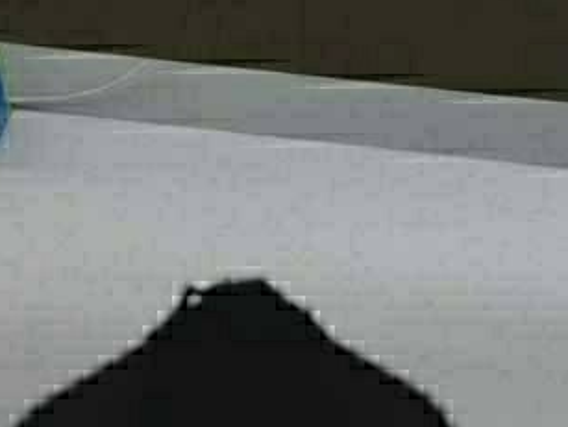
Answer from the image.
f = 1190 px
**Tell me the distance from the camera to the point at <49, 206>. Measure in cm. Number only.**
82.9

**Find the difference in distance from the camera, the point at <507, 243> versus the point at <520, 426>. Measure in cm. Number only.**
10.7

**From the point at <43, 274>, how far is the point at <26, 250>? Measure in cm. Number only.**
2.7

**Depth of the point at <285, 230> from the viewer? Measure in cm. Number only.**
81.4

